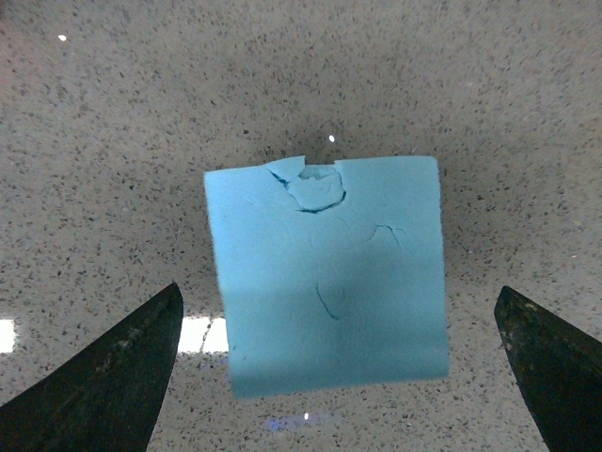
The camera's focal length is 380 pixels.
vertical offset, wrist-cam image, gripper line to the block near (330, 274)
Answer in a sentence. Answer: It's 0.011 metres up.
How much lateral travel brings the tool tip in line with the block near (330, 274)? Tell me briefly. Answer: 0.003 metres to the left, roughly.
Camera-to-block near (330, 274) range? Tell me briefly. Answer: 0.093 metres or so.
